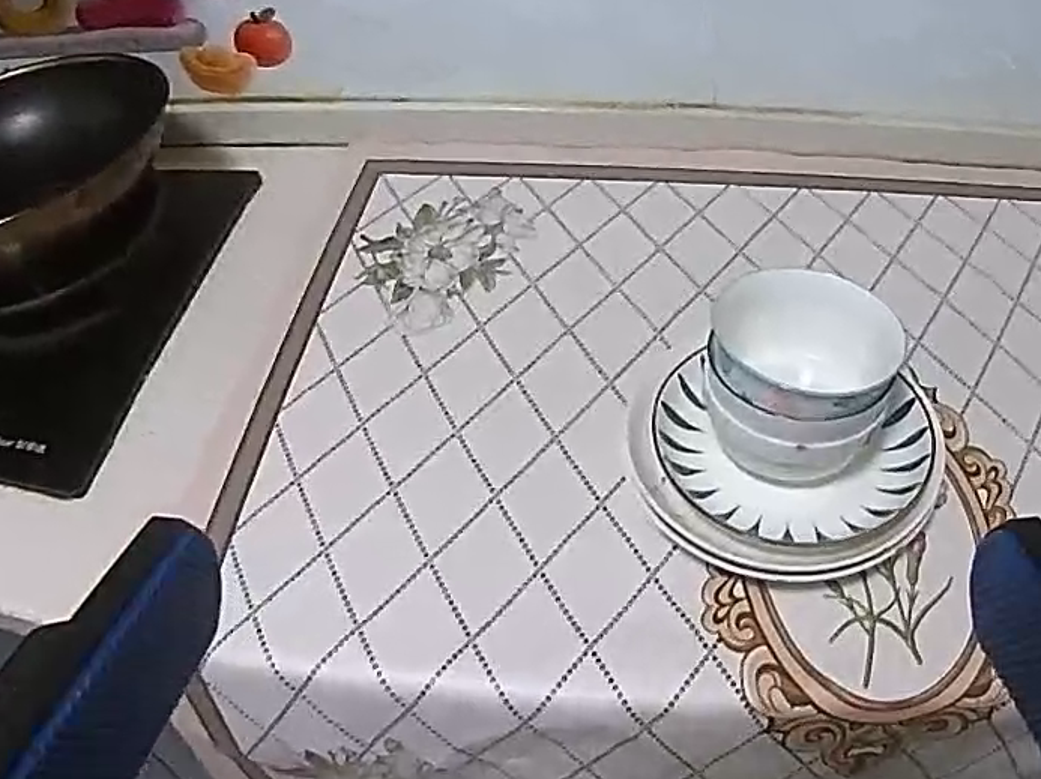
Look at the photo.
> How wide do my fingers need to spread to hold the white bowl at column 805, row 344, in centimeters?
Roughly 11.2 cm.
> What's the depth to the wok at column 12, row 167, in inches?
29.6 in from the camera.
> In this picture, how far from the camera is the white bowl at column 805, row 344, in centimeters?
The depth is 55.2 cm.
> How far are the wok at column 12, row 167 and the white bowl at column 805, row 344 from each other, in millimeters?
Estimated: 721 mm.
